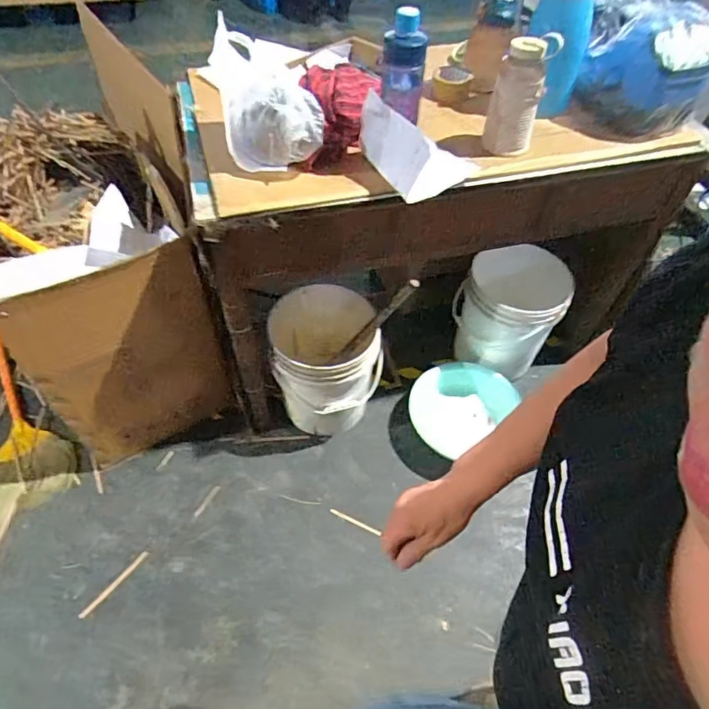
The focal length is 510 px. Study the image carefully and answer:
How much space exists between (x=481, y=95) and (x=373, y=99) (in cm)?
55.7

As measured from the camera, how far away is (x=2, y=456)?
4.839 ft

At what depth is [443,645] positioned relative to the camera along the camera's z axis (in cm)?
127.0

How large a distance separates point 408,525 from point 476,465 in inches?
3.93

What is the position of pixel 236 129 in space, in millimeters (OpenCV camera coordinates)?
(-234, -446, 1006)

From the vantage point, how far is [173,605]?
1297 mm

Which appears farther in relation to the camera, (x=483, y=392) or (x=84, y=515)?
(x=483, y=392)

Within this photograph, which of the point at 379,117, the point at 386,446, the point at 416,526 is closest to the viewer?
the point at 416,526

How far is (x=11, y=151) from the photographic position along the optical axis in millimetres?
1234

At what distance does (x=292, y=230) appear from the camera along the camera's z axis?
1.07m

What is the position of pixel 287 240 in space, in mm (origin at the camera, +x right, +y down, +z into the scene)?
(-147, -248, 1106)

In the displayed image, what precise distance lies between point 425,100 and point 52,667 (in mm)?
1744

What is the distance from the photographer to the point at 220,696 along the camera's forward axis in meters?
1.18

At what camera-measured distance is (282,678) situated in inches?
47.60

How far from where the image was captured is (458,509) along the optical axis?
1.797 feet

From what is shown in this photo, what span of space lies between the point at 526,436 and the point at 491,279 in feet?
3.98

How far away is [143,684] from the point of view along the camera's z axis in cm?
119.5

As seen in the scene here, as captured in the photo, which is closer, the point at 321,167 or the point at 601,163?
the point at 321,167

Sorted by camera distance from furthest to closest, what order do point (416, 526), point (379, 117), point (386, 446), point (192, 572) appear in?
point (386, 446)
point (192, 572)
point (379, 117)
point (416, 526)

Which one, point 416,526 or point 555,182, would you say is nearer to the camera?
point 416,526

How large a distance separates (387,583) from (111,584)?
72.6cm

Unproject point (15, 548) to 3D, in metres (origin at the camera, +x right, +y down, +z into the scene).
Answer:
(-0.902, 0.517, 1.350)

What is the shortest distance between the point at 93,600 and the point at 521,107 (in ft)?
5.25
